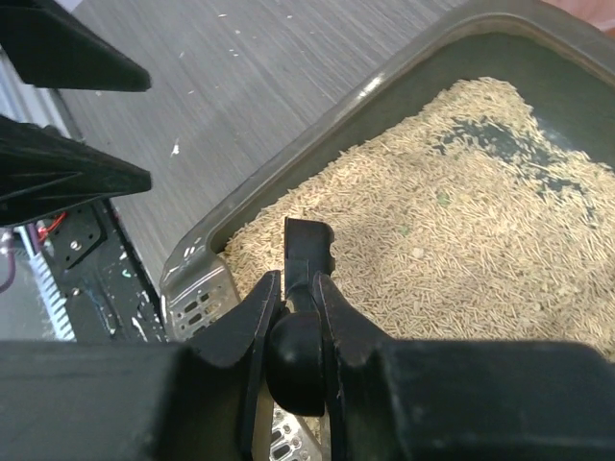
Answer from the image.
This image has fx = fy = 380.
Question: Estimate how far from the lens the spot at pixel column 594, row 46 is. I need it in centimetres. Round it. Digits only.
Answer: 18

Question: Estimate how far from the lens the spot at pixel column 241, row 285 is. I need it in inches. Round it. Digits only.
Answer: 13

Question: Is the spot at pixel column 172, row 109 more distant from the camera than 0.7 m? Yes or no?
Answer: no

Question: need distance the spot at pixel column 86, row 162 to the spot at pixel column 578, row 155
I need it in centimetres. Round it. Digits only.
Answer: 32

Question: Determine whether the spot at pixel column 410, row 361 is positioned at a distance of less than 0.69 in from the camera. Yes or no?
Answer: no

